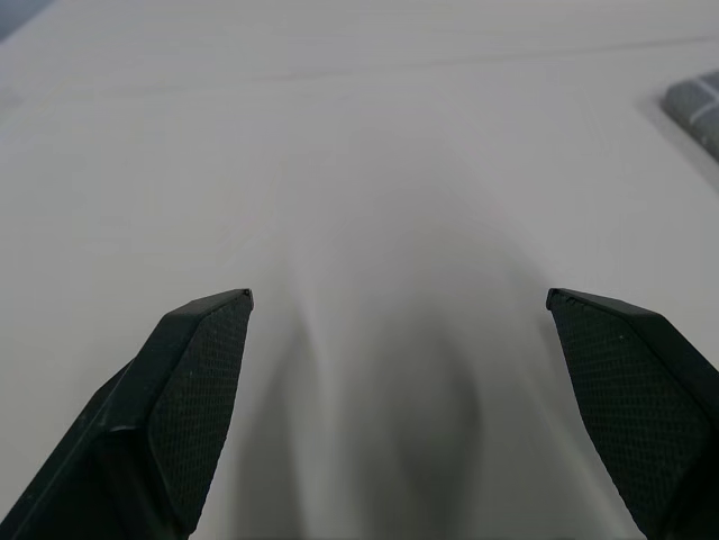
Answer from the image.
### How far away from the viewer does the spot at (617, 470) sit? Use m.
About 0.074 m

### Which is the more faraway one, the spot at (458, 333) or the spot at (384, 513)?
The spot at (458, 333)

### What's the z-distance of the spot at (297, 496) from the camera? Use m.
About 0.103 m

### The spot at (504, 241) is how far from the camera? Use m.
About 0.151 m

### Is the spot at (391, 419) less than 0.28 m from the camera?
Yes

### What depth would a depth sensor at the camera report for the spot at (362, 379)? Use m.
About 0.122 m

### How far apart are the spot at (458, 333) and the spot at (384, 513) in real space, point to point? Use m.
About 0.052 m

